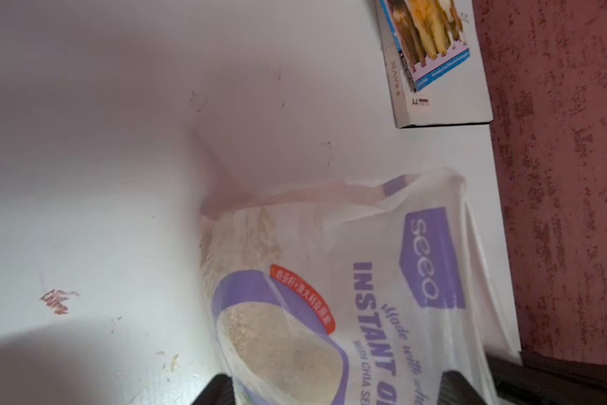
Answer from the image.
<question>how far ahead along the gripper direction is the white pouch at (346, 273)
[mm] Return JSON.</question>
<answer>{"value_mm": 46}</answer>
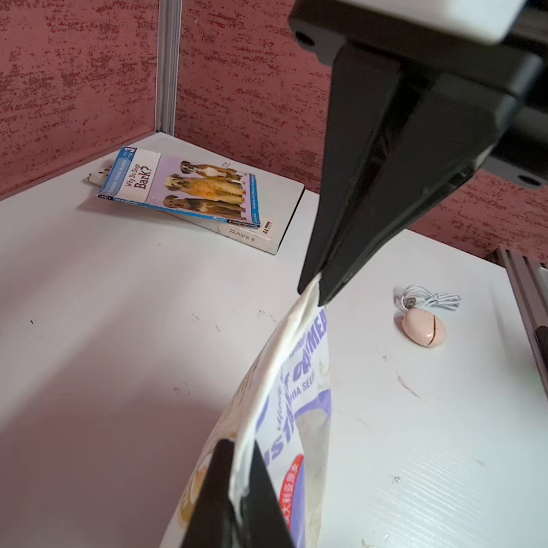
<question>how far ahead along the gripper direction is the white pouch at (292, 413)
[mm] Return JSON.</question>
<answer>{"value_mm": 38}</answer>
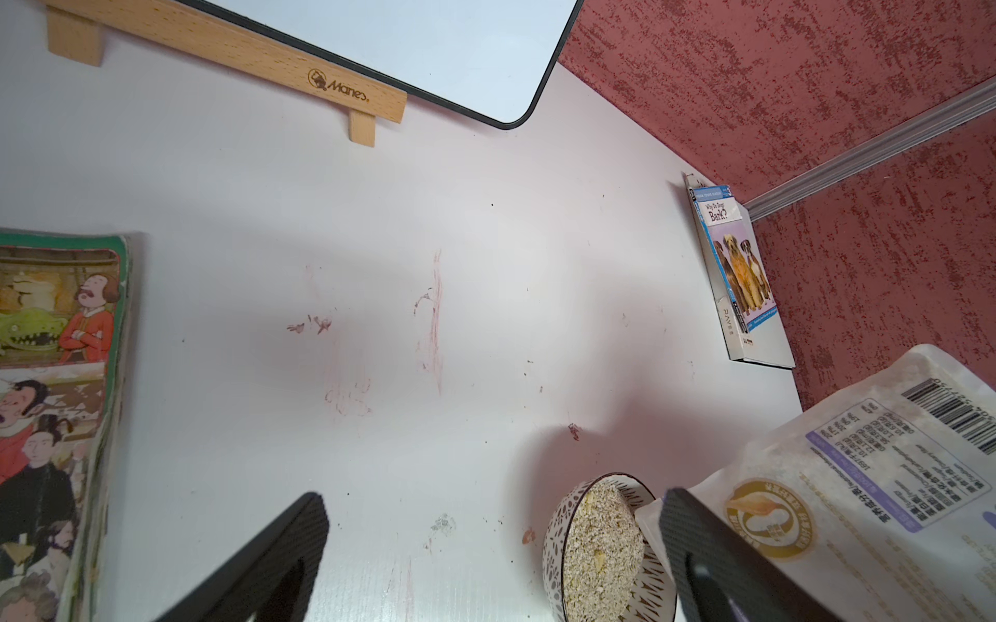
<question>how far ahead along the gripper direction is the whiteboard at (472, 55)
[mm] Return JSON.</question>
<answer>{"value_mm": 250}</answer>
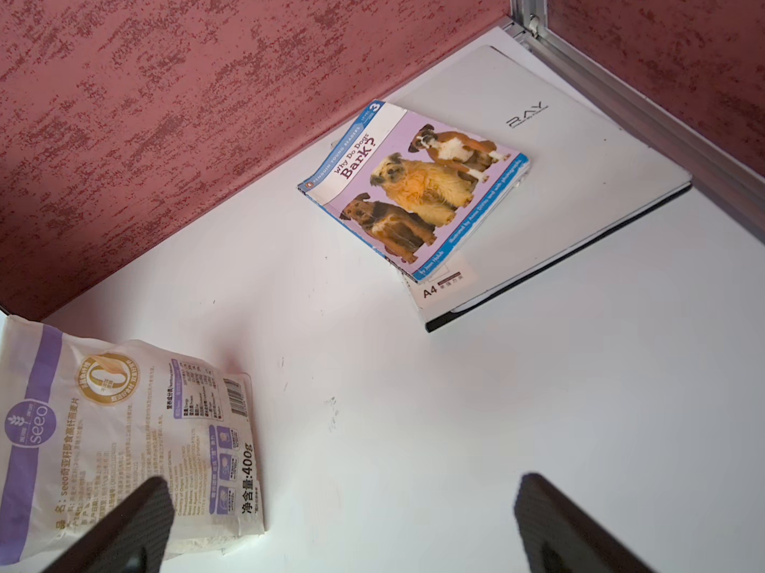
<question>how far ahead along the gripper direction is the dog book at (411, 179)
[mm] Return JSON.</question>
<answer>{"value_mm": 344}</answer>
